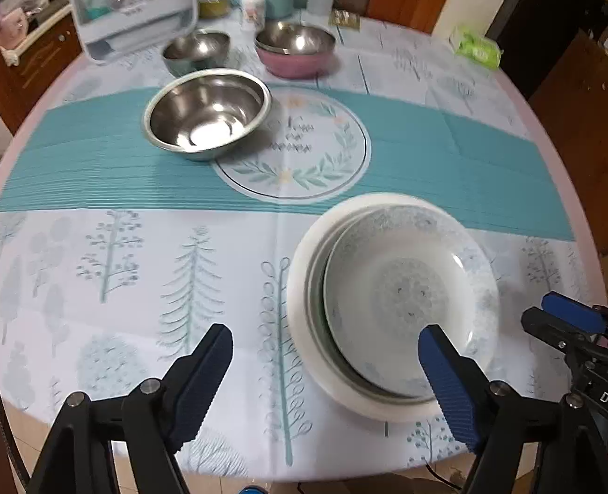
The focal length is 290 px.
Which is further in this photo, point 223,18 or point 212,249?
point 223,18

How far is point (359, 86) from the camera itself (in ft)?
1.305

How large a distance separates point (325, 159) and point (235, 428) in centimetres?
29.5

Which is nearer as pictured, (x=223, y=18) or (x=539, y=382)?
(x=539, y=382)

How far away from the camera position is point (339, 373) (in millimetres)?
215

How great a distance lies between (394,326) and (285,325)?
0.316 feet

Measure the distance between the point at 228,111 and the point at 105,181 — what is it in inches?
7.02

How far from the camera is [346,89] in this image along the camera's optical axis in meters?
0.390

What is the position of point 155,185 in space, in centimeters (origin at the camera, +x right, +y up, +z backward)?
(-16.8, 7.0, -29.0)

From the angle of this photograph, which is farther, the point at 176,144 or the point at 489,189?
the point at 489,189

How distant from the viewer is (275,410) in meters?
0.214

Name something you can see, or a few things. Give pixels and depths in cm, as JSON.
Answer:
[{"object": "patterned plate", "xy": [411, 294], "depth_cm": 25.3}]

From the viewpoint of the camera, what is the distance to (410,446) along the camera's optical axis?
0.206 metres

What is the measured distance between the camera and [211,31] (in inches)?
13.90

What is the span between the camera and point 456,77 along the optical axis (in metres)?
0.470

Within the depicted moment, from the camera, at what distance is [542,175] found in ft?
1.256

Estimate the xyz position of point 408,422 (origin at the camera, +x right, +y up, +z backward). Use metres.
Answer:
(0.094, -0.161, -0.216)

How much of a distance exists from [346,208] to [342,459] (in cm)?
23.6
